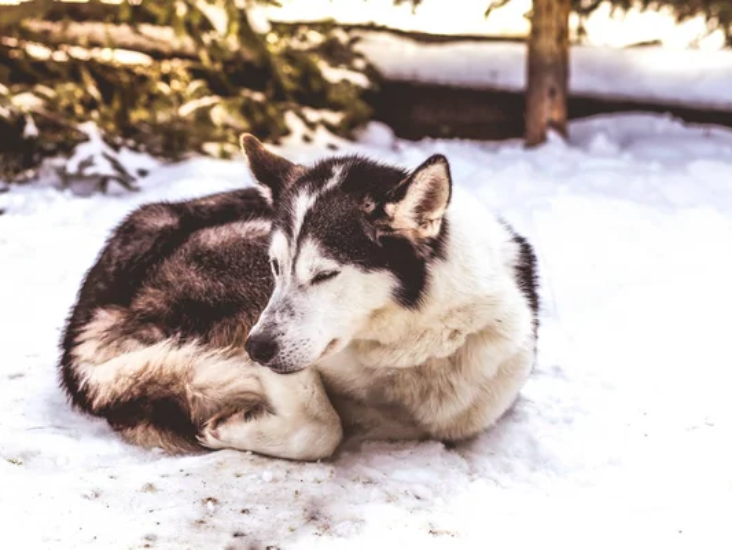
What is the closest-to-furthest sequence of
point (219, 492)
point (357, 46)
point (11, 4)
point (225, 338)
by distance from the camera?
point (219, 492) < point (225, 338) < point (11, 4) < point (357, 46)

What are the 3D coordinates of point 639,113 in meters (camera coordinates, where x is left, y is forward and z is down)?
(-2.30, 6.89, -1.36)

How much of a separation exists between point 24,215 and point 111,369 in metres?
2.86

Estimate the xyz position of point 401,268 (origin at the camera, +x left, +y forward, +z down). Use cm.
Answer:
(-11, 260, -2)

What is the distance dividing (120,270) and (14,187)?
3152 mm

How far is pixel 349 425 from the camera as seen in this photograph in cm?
295

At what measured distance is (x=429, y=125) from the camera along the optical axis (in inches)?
285

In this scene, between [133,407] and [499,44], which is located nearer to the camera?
[133,407]

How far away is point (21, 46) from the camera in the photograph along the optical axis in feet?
20.9

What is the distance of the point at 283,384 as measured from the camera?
8.92 ft

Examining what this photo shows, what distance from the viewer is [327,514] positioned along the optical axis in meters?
2.37

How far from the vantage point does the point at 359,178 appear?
2.71 m

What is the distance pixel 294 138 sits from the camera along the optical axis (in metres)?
6.75

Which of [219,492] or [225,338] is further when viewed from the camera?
[225,338]

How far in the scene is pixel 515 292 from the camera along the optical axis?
2883mm

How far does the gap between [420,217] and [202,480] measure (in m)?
1.06

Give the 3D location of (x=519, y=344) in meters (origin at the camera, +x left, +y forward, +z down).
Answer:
(-0.54, 2.86, 0.24)

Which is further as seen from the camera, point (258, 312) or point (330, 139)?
point (330, 139)

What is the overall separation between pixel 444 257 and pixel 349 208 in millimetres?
348

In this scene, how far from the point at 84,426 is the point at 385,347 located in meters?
1.16

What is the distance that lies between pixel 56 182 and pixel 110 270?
3.18m

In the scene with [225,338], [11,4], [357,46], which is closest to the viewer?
[225,338]

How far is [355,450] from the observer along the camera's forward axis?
2853 mm
